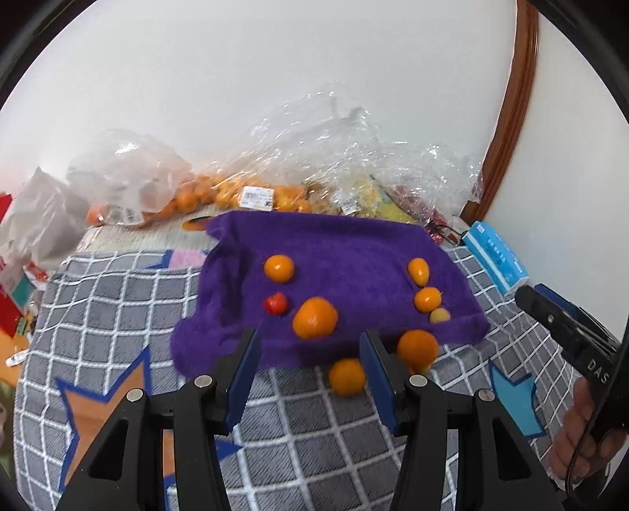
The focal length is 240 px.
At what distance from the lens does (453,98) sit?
0.384 m

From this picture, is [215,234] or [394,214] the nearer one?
[215,234]

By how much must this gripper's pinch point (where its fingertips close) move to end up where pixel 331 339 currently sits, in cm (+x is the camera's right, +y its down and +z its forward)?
(1.8, 2.2, 7.1)

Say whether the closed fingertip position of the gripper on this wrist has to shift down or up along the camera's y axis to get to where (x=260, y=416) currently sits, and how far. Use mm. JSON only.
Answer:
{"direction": "down", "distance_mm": 83}

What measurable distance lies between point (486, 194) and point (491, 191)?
0.022m

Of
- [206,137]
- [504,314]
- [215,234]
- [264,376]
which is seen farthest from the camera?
[206,137]

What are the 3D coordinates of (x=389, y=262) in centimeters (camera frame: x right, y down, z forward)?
(11.9, -1.6, 34.9)

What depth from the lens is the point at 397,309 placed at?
0.936 ft

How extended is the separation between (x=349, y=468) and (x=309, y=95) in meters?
0.448

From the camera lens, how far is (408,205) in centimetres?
42.0

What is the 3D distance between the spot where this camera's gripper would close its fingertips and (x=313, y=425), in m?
0.102

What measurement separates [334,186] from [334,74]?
0.223 m

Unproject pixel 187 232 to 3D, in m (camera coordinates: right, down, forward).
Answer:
(-0.180, -0.060, 0.320)

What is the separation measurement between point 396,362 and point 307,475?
13.5cm

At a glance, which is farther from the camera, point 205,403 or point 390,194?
point 390,194

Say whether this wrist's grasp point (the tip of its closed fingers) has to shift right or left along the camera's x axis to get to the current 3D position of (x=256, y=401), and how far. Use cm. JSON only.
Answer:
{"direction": "left", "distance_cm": 4.5}

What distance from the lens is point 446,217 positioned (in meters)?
0.464

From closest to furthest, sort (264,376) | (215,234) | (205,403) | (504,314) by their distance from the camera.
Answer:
(205,403) → (264,376) → (215,234) → (504,314)

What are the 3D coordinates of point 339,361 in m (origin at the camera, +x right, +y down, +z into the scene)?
(0.026, 0.078, 0.204)

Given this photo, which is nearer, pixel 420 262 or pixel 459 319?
pixel 459 319

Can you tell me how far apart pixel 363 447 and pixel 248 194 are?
37.6 cm

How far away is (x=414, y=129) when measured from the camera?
1.433 ft

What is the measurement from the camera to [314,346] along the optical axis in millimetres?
197

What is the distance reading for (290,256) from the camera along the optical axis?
31.9cm

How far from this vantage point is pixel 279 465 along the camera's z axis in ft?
0.462

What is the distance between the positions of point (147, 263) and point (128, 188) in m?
0.097

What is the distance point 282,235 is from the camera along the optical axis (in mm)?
336
